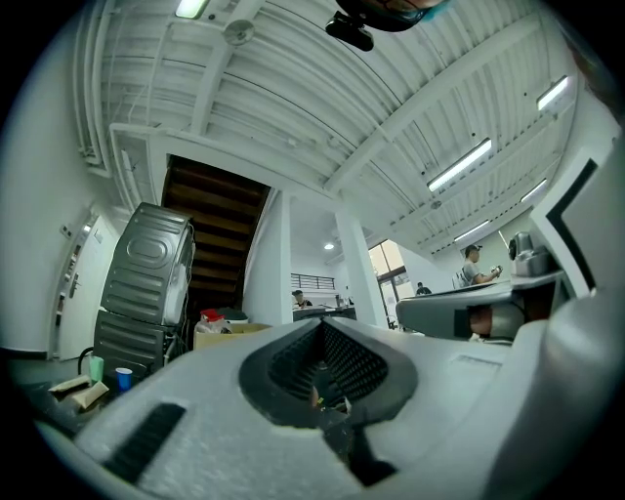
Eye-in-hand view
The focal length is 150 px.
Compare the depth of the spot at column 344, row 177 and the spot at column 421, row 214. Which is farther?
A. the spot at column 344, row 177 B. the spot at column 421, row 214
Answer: B
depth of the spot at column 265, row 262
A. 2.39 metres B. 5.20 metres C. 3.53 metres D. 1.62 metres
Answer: D
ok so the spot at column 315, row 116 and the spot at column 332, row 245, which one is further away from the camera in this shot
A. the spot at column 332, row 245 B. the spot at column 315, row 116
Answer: A
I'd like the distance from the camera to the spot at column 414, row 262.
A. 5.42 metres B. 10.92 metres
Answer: A
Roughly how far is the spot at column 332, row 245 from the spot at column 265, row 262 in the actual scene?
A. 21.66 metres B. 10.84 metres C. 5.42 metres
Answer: C
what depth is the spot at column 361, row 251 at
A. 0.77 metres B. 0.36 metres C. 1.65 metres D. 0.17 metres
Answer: C
